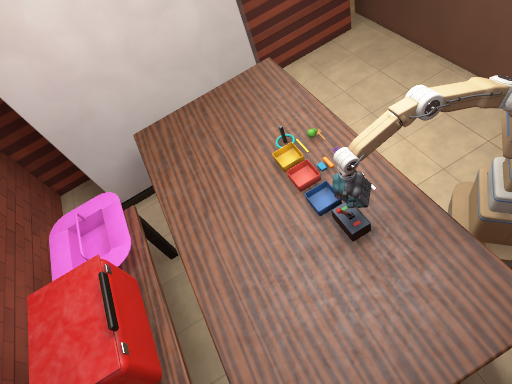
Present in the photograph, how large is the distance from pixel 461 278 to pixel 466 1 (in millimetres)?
2336

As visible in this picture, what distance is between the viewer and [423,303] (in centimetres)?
128.9

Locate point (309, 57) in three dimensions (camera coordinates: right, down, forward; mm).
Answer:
(576, -1447, 3645)

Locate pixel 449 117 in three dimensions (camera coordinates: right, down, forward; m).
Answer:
(1.539, -0.592, 2.695)

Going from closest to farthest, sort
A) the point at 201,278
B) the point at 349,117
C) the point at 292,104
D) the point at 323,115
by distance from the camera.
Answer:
1. the point at 201,278
2. the point at 323,115
3. the point at 292,104
4. the point at 349,117

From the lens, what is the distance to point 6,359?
1.855 m

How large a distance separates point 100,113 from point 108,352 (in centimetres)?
171.3

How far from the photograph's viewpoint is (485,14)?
8.193 feet

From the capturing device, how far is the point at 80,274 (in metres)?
1.573

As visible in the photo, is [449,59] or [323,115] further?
[449,59]

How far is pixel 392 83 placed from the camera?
3081mm

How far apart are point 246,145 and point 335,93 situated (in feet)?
5.165

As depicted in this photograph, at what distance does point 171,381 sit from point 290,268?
74.3cm

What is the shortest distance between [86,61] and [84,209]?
37.19 inches

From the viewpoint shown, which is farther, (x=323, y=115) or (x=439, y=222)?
(x=323, y=115)

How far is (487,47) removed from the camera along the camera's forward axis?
2626 millimetres

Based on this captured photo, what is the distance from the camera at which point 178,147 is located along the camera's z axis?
2.202 metres

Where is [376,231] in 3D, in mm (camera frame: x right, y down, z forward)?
(535, 175, 1503)

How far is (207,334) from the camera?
225.2 cm

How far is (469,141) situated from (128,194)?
9.192 ft

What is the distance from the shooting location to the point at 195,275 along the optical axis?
1633mm

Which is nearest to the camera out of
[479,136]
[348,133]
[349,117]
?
[348,133]
